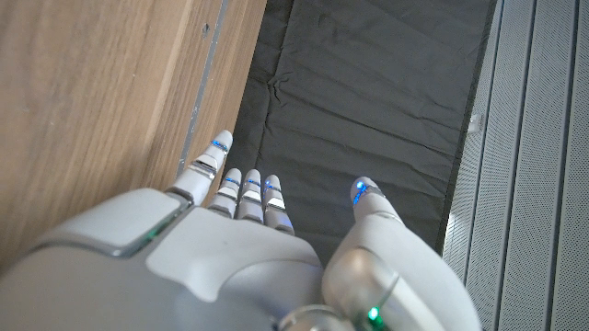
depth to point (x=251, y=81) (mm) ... 620
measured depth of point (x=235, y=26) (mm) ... 325
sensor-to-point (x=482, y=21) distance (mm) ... 815
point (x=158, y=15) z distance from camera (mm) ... 149
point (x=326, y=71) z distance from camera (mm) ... 697
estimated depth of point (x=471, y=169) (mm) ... 1472
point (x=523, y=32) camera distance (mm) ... 1385
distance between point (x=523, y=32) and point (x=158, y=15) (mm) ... 2216
